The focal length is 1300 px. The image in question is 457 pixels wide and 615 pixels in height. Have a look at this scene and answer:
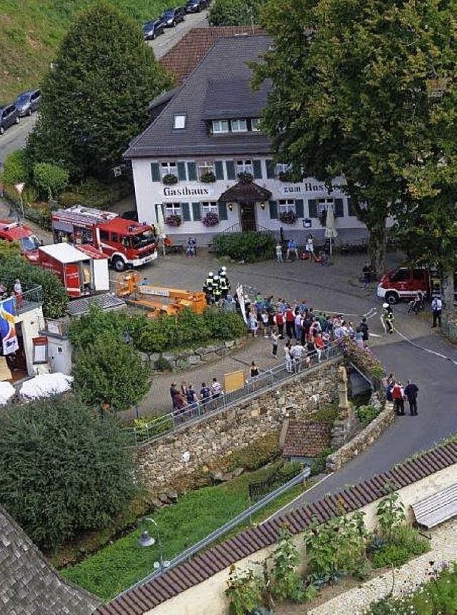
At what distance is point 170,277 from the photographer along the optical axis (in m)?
56.2

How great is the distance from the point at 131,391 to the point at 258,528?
14958mm

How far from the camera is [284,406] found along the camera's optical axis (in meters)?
45.5

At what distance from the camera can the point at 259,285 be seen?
54.4 m

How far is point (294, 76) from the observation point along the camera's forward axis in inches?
2047

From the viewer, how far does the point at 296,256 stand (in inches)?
2277

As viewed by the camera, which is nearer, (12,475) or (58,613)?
(58,613)

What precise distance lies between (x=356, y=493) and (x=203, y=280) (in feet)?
88.1

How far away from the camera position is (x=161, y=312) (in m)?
49.9

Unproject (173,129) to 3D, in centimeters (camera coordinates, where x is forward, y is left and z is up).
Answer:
(6100, 256, 832)

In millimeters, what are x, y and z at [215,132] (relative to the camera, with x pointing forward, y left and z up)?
(60406, 613, 8103)

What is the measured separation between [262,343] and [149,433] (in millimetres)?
7730

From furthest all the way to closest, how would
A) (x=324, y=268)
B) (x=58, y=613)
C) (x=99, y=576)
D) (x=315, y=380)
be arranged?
(x=324, y=268) > (x=315, y=380) > (x=99, y=576) > (x=58, y=613)

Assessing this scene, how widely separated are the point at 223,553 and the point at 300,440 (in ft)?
52.4

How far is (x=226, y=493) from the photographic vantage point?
41594 mm

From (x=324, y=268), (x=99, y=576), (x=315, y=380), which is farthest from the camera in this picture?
(x=324, y=268)

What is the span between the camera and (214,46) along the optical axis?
2549 inches

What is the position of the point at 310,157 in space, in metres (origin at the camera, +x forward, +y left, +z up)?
(52.91, -3.35, 6.08)

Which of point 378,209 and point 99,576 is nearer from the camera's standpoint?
point 99,576

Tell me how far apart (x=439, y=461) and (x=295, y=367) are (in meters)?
15.3

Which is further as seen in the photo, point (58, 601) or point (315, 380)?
point (315, 380)

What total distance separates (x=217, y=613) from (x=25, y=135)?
51943 millimetres

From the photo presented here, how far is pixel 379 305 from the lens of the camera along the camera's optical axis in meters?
51.4
